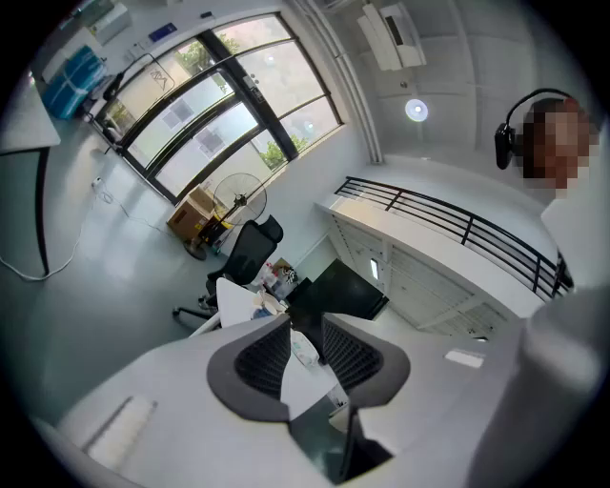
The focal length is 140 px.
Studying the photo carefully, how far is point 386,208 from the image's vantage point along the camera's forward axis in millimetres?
2617

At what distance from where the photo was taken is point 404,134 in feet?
9.817

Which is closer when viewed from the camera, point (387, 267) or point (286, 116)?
point (286, 116)

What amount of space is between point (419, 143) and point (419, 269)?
3.415m

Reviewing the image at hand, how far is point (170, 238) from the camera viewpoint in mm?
1514

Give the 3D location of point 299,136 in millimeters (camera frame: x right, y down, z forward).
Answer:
(-103, -2462, 2876)

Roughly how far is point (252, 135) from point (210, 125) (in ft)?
2.740

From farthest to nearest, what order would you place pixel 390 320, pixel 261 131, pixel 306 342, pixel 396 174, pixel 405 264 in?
pixel 390 320 → pixel 396 174 → pixel 405 264 → pixel 261 131 → pixel 306 342

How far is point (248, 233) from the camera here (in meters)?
1.109

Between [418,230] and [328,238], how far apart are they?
2.784 metres

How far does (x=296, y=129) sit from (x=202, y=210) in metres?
2.637

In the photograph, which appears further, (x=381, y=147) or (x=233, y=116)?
(x=381, y=147)

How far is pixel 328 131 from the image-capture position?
3.142 metres

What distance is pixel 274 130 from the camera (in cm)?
250.8

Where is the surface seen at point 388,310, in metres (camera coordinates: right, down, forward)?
(3.021, 2.409, 4.475)

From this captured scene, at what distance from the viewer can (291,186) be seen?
10.101ft

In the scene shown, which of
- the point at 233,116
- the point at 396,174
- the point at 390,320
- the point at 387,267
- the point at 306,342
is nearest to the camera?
the point at 306,342

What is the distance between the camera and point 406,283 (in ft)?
10.315

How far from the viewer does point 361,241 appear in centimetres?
369.5

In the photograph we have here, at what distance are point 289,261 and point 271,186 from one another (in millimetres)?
2060

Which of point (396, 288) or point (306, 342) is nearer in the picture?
point (306, 342)

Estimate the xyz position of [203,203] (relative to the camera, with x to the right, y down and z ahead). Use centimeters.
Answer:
(-169.9, -67.4, 209.9)

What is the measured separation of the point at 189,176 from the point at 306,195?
253.9 centimetres
